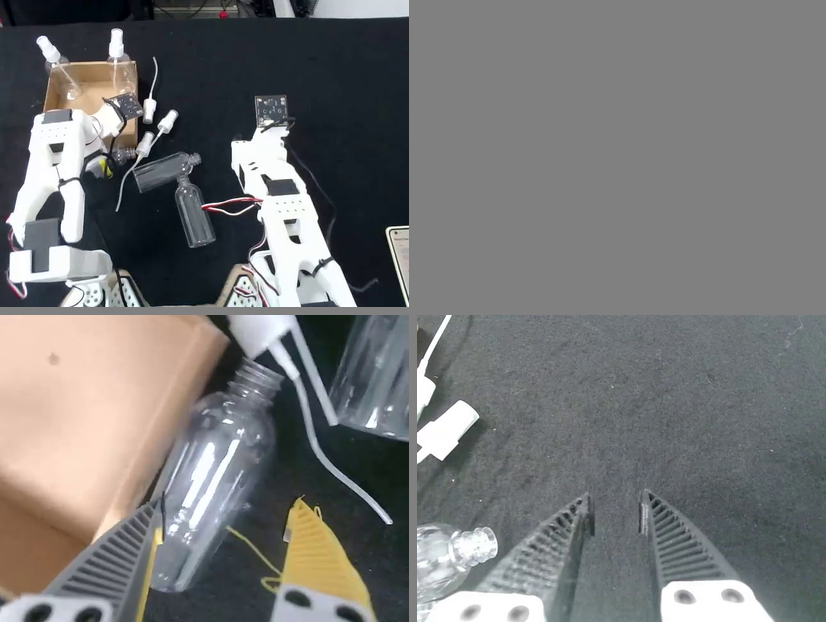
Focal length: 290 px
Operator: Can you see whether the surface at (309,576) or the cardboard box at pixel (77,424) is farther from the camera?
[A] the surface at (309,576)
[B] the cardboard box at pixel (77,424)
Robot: [B] the cardboard box at pixel (77,424)
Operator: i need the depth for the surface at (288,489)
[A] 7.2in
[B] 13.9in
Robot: [A] 7.2in
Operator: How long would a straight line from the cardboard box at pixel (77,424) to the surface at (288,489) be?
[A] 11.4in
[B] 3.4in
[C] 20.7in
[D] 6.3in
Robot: [D] 6.3in
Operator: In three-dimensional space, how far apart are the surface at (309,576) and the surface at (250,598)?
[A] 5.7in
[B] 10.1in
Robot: [A] 5.7in
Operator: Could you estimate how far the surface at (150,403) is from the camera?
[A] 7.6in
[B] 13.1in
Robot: [A] 7.6in
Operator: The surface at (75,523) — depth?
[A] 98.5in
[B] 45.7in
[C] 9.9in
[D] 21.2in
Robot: [C] 9.9in
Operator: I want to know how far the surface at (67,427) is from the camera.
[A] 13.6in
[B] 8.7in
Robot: [B] 8.7in
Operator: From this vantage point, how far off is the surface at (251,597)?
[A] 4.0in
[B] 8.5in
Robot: [B] 8.5in
